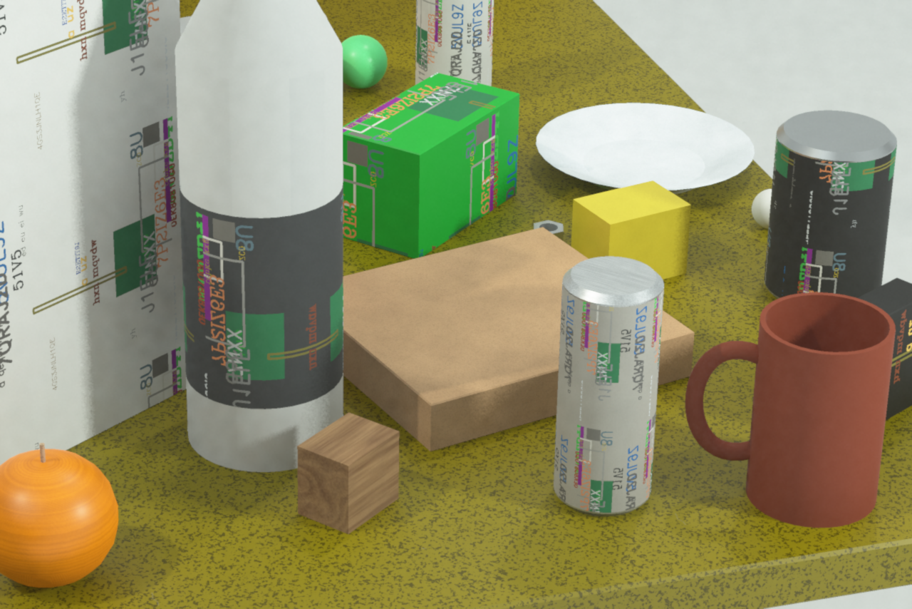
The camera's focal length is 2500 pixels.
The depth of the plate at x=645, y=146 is 1.78 metres.
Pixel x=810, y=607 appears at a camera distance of 2.82 metres.
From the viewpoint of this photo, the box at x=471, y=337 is 1.46 metres away.
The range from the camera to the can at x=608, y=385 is 1.31 metres.
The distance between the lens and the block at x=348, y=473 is 1.31 metres.
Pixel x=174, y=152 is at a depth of 1.39 metres.
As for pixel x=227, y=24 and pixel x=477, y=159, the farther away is pixel x=477, y=159.
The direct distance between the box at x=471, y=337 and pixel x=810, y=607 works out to 1.44 metres.
